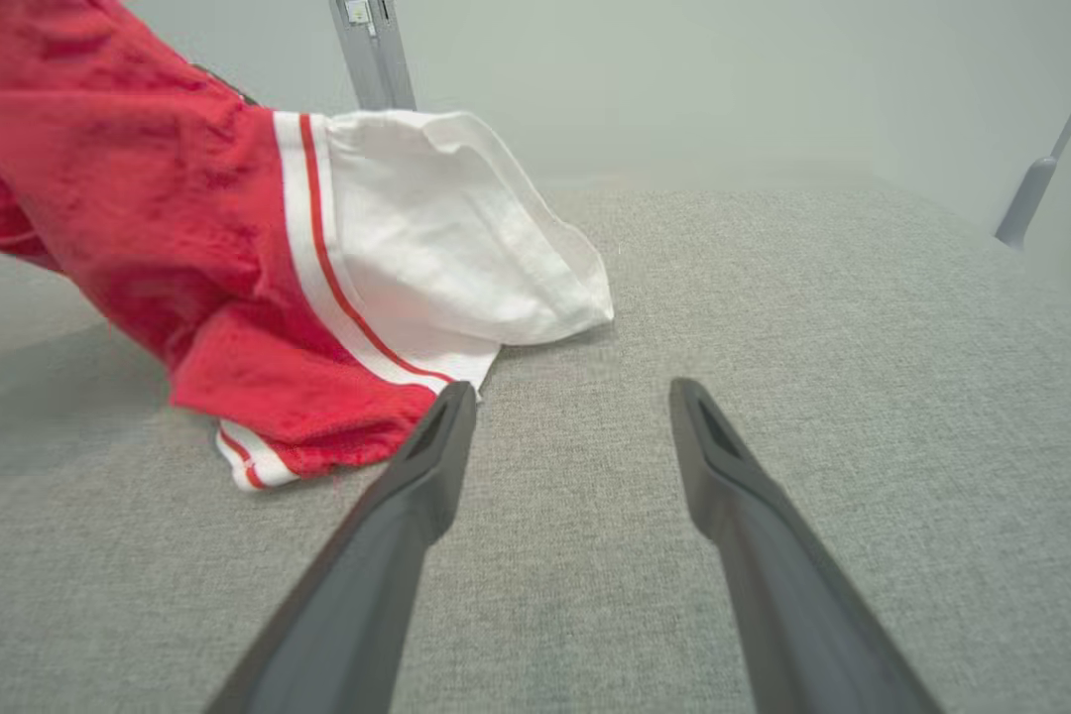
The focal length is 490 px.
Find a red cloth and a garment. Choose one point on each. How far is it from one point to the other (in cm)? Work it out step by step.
Red cloth: pixel (103, 167), depth ≈ 15.3 cm
Garment: pixel (323, 254), depth ≈ 17.6 cm
Difference in the image plane ≈ 6.9 cm
Depth difference = 17.6 - 15.3 = 2.3 cm
Straight-line distance = sqrt(difference in the image plane^2 + depth difference^2) = sqrt(6.9^2 + 2.3^2) = 7.3 cm
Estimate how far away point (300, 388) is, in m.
0.187
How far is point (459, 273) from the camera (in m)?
0.199
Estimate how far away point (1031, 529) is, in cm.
15.9
